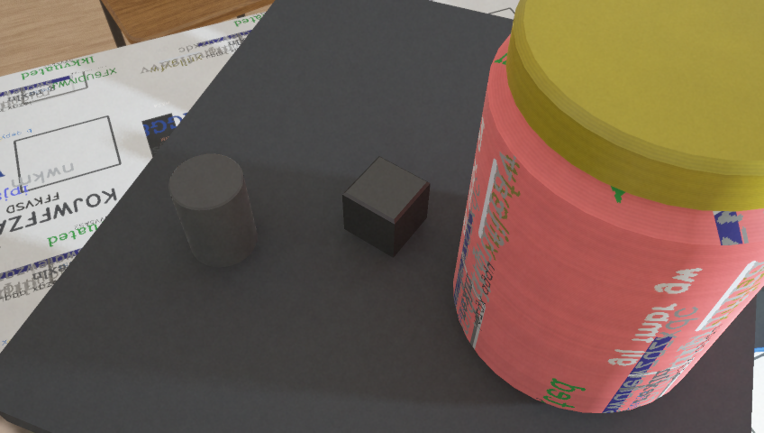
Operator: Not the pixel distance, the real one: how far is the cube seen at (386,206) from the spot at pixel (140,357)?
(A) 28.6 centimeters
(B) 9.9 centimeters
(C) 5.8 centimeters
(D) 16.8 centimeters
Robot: B
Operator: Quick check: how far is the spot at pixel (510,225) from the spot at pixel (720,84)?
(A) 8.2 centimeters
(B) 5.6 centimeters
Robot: B
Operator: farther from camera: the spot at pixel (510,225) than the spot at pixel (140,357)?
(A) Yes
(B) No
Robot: B
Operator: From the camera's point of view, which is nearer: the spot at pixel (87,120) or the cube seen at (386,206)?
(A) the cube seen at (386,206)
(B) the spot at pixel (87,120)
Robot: A
